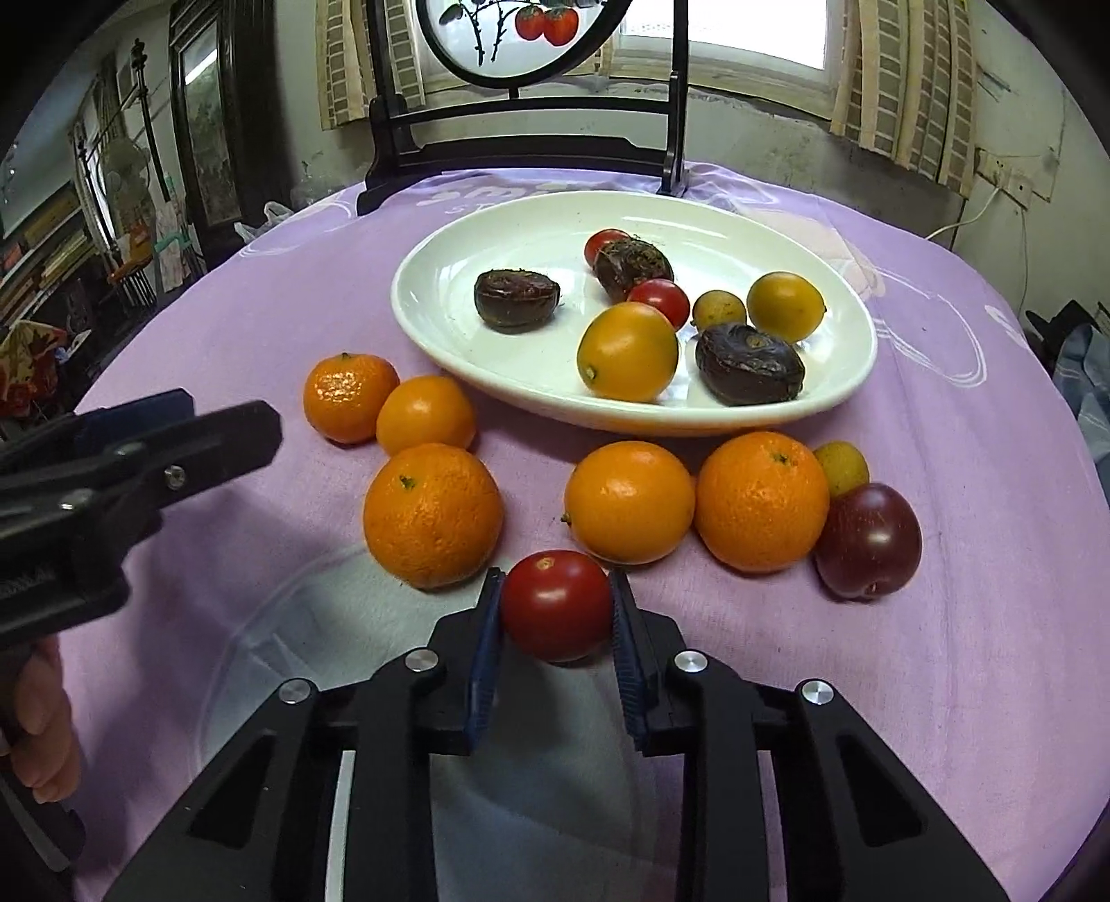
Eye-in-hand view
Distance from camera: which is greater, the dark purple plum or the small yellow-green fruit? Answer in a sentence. The small yellow-green fruit is more distant.
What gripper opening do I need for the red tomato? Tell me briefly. Something like 1.1 in.
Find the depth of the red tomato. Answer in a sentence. The camera is 3.9 in from the red tomato.
